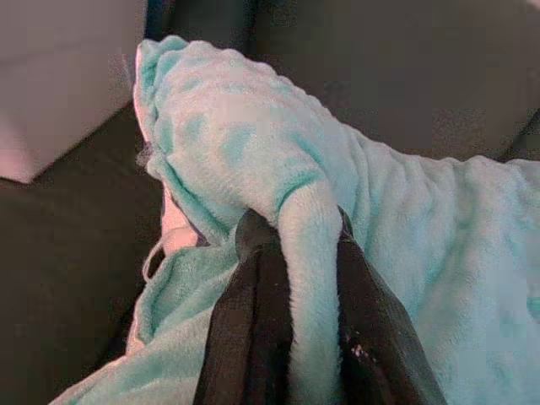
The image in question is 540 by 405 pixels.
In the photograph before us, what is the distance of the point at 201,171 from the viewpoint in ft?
0.353

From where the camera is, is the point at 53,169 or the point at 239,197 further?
the point at 53,169

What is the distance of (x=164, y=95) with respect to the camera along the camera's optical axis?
0.440 feet

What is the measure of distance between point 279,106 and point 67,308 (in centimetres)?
28.1

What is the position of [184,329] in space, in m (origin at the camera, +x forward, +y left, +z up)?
(0.088, 0.023, -0.033)

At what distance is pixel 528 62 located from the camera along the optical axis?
0.529m

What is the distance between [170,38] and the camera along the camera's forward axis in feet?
0.552

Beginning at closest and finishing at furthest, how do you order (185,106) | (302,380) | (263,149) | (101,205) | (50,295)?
(302,380) → (263,149) → (185,106) → (50,295) → (101,205)

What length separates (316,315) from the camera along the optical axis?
0.203 ft

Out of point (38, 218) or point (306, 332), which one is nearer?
point (306, 332)

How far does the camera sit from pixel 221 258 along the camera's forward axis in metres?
0.111

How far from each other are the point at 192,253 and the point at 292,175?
0.176 ft

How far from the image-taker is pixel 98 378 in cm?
8.7

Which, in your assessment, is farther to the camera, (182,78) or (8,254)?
(8,254)

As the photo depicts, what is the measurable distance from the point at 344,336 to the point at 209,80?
10.0 cm

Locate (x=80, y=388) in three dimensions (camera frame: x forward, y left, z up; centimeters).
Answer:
(9.1, 5.2, -5.0)

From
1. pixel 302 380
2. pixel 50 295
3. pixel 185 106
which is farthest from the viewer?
pixel 50 295

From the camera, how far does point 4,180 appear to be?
333mm

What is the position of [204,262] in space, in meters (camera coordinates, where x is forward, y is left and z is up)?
(0.113, 0.022, -0.020)

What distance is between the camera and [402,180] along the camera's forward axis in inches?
5.47

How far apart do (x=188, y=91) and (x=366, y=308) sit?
0.099 meters

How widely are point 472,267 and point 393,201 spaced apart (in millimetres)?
36

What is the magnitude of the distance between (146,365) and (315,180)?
0.062 m
